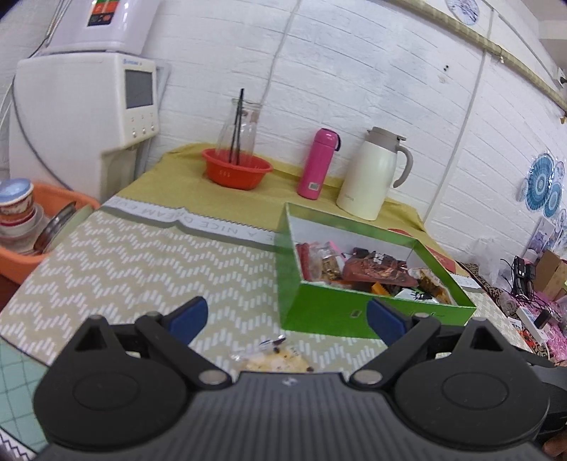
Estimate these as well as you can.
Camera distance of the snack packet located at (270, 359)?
0.230 metres or so.
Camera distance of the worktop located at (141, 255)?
0.301 metres or so.
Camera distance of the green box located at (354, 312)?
0.274 metres or so.
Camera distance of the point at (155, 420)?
0.040 metres or so.
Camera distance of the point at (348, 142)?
0.756 metres or so.
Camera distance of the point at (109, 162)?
0.506 metres or so.
